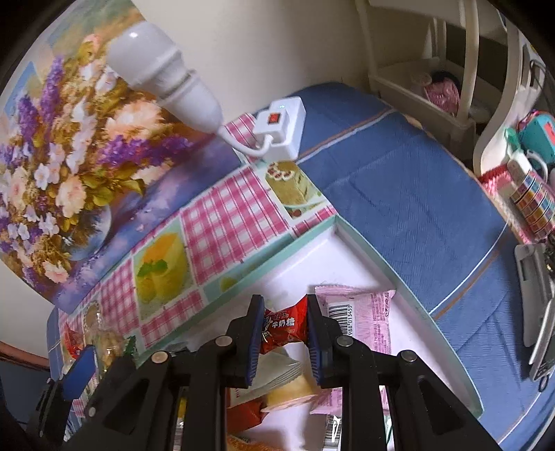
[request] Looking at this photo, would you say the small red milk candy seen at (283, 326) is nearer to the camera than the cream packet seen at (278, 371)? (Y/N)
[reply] Y
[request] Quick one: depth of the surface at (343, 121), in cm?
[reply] 25.6 cm
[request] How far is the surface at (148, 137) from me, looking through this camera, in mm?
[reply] 204 mm
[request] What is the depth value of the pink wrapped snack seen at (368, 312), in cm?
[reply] 13.1 cm
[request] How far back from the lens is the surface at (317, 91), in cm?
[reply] 30.7 cm
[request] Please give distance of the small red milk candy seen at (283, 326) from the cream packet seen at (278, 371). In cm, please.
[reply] 4.9 cm
